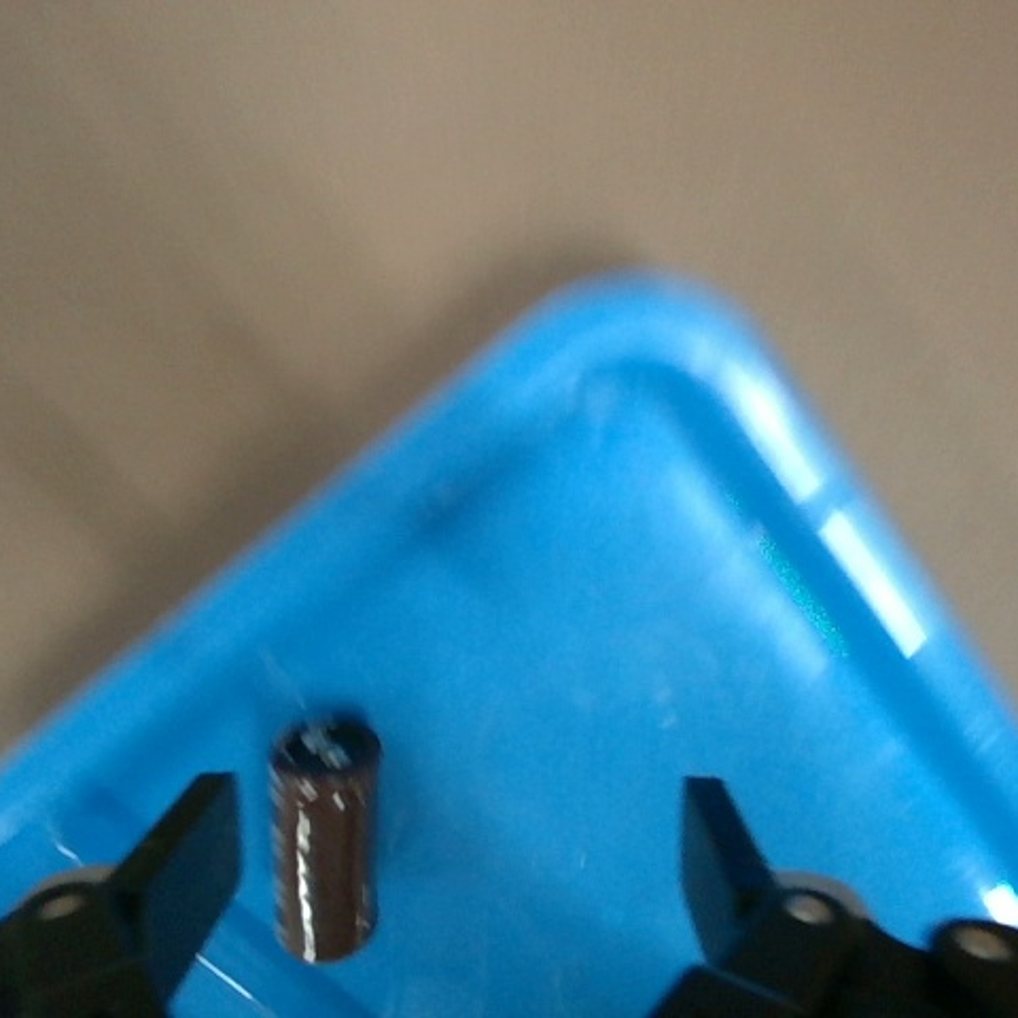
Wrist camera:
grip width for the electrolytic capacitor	2.5 centimeters
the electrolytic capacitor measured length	6.4 centimeters
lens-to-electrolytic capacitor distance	20.6 centimeters
